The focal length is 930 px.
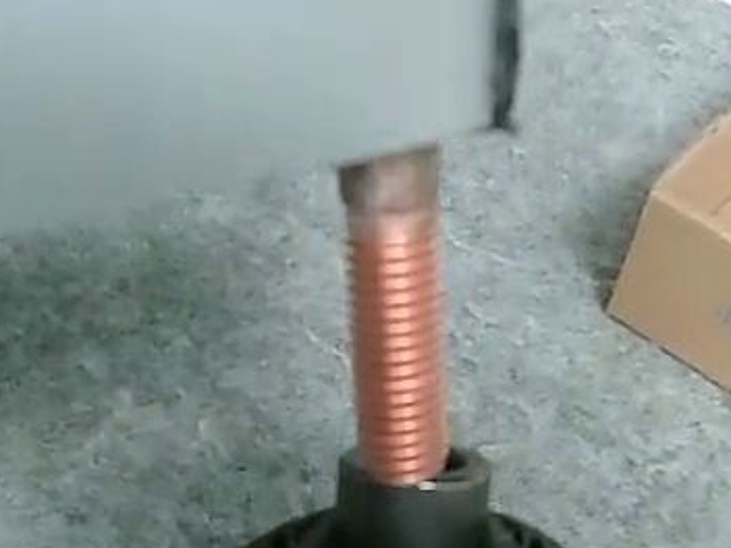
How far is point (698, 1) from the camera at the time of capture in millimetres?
453

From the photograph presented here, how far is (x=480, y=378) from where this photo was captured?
27.2cm

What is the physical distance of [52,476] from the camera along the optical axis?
0.785 ft

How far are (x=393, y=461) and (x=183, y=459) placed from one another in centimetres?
14.8

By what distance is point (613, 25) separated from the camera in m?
0.428

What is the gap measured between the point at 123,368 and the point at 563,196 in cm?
16.5

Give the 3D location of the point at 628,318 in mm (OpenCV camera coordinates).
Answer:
(82, 14, 288)

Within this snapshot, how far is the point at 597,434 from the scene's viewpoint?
0.260 metres

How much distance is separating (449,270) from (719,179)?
99 mm

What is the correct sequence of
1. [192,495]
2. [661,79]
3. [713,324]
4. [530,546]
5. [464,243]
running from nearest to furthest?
[530,546], [192,495], [713,324], [464,243], [661,79]

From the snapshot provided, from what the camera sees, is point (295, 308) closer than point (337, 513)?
No

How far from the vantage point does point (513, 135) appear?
36.1 centimetres

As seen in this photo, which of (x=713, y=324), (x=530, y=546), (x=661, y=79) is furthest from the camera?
(x=661, y=79)

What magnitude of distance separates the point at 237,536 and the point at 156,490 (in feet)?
0.080

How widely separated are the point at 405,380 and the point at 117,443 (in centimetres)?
16.0

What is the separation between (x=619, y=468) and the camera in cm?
25.1

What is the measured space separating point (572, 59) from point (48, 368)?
9.95 inches

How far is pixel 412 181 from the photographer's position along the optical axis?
106 millimetres

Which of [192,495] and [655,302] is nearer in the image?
[192,495]

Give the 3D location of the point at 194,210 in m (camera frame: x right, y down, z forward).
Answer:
(-0.055, -0.020, 0.316)

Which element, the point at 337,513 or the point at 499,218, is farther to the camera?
the point at 499,218

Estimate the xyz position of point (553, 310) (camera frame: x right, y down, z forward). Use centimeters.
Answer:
(6.0, 1.1, 29.5)

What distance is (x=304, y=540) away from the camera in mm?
115
